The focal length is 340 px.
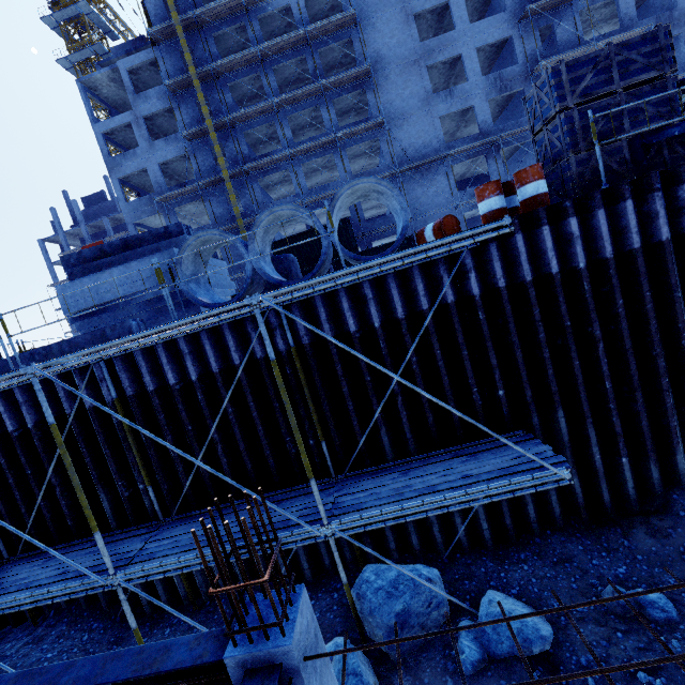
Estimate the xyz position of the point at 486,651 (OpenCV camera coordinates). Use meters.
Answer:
(2.19, 4.71, 5.22)

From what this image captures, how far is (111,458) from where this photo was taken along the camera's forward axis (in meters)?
7.61

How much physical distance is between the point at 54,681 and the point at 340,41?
3717 centimetres

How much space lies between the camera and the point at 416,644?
5609 mm

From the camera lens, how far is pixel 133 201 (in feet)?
100

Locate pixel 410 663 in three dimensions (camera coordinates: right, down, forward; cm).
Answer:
(108, 508, 543)

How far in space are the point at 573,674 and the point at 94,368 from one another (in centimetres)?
871

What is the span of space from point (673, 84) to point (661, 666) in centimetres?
1009

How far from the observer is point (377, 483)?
661 cm

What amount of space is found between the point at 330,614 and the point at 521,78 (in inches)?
1438

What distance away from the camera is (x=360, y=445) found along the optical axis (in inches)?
280

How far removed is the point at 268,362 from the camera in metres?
7.15

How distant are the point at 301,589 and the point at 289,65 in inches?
1470

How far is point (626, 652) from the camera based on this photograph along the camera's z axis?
5.03 meters

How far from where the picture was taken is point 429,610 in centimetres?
574

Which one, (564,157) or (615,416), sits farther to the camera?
(564,157)

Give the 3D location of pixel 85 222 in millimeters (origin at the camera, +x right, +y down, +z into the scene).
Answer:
(-44835, -20973, 59656)

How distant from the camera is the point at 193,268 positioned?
8.04 meters

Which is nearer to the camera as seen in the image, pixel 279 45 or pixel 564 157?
pixel 564 157

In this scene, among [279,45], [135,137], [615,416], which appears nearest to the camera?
[615,416]

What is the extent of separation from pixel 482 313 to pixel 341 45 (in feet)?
109

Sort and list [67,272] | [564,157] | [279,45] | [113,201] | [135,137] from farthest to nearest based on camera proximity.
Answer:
[113,201] → [135,137] → [279,45] → [67,272] → [564,157]

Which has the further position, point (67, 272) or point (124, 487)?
point (67, 272)
